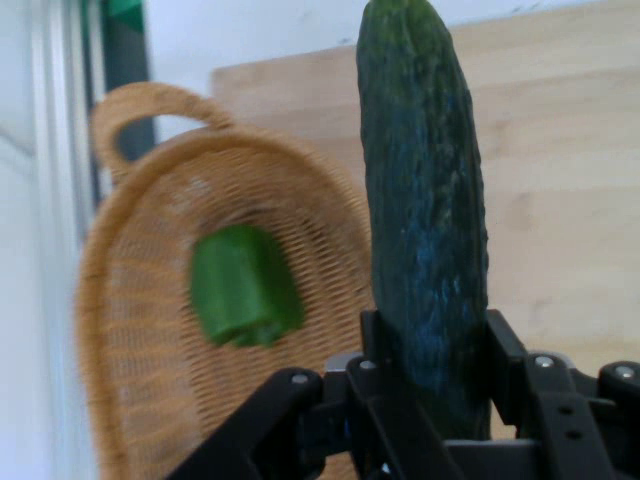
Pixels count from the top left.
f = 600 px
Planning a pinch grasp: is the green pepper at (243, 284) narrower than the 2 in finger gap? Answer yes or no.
no
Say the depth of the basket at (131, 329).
48.8 cm
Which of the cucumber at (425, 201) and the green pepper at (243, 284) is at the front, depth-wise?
the cucumber
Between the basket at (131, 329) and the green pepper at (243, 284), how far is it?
14.4 cm
